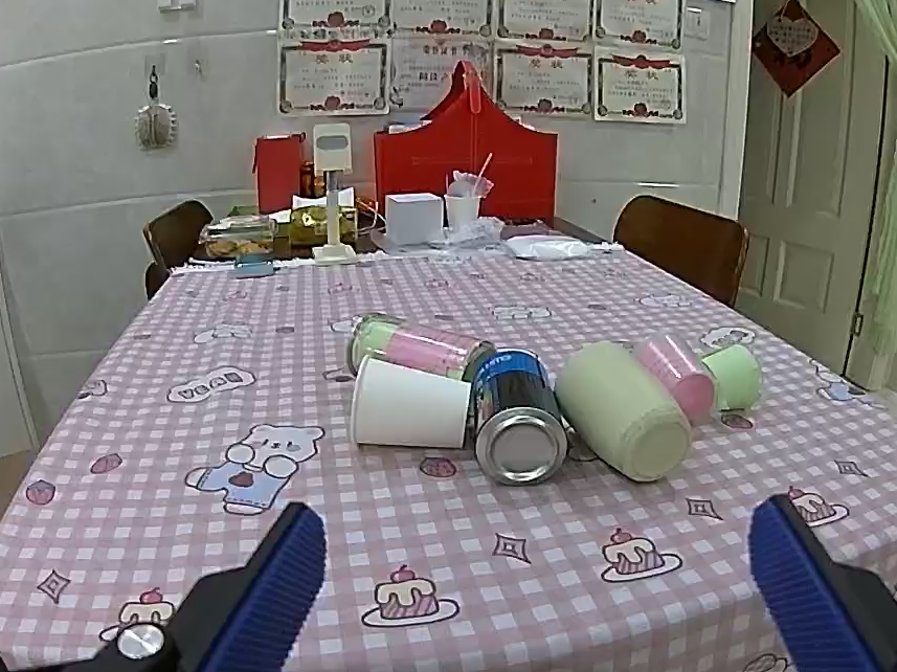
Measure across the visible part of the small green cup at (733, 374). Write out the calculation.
Actual size ~ 6.3 cm
Endpoints: (726, 347), (743, 411)
Size in the image = sqrt((743 - 726)**2 + (411 - 347)**2) = 66 px
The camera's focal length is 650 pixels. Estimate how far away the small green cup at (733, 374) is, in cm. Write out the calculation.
Depth = focal length * actual size / size in the image = 650 * 6.3 / 66 = 62.0 cm
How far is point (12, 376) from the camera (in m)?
1.331
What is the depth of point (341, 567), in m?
0.366
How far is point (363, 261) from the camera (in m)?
1.074
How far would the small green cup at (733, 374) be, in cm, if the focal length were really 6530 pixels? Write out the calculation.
Depth = focal length * actual size / size in the image = 6530 * 6.3 / 66 = 623.3 cm
